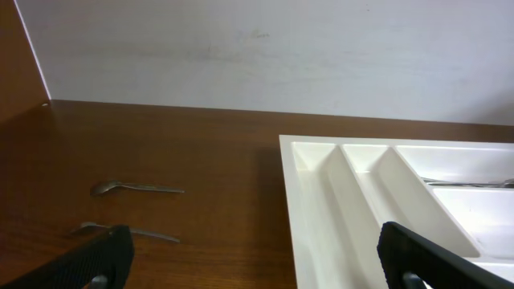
Would turning the camera right reduce the error in centring the metal spoon located at (102, 187)?
Options: no | yes
no
Would a sideways shift to the camera's left take the gripper toward or away from the utensil handle located at (132, 185)?
Options: away from | toward
toward
